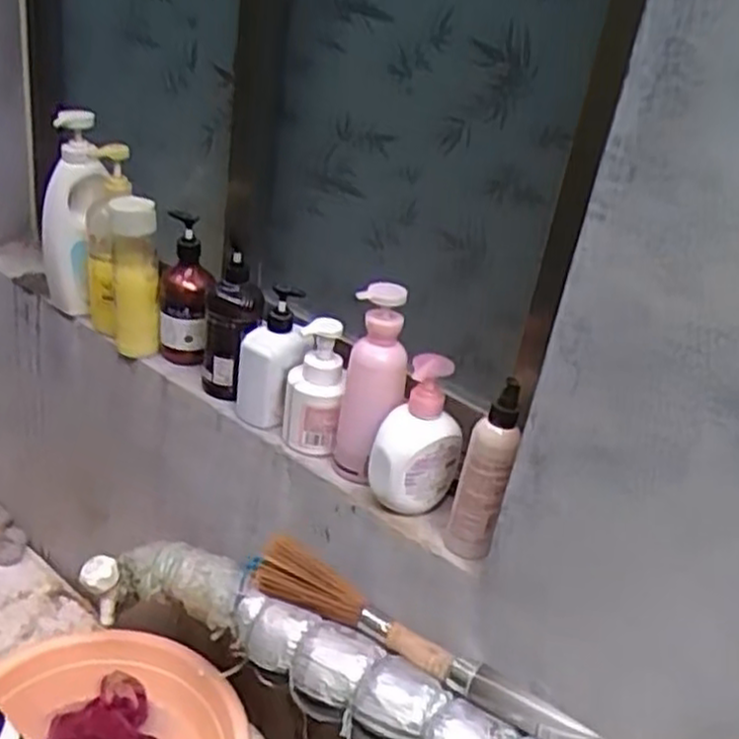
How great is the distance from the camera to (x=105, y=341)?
3.659 feet

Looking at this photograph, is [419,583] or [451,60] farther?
[419,583]

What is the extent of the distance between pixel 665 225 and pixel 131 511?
2.990 ft

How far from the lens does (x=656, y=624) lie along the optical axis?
683 mm

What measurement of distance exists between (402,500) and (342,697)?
0.695 ft

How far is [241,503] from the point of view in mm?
996

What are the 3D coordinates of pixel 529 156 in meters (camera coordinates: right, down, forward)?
(0.153, -0.204, 0.752)

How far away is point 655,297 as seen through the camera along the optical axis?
56.6 centimetres

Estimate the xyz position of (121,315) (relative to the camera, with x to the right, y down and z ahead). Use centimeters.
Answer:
(-33.9, -7.4, 107.4)

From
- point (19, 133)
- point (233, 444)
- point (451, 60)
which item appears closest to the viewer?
point (451, 60)

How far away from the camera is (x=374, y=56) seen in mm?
838

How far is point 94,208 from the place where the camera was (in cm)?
103.8

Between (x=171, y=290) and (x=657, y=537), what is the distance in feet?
2.23

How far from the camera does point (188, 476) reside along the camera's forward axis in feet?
3.47

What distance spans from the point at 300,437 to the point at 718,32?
1.956 ft

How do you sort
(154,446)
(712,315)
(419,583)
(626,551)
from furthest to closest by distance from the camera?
(154,446) > (419,583) > (626,551) > (712,315)

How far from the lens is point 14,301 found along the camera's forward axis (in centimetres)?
125.3

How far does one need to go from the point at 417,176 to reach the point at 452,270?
0.11 metres

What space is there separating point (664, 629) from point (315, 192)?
0.61 m

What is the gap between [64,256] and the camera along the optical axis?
1.13 metres

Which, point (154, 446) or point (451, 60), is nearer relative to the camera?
point (451, 60)

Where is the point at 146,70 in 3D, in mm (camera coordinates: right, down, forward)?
(-303, -406, 1068)

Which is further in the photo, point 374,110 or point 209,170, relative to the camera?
point 209,170
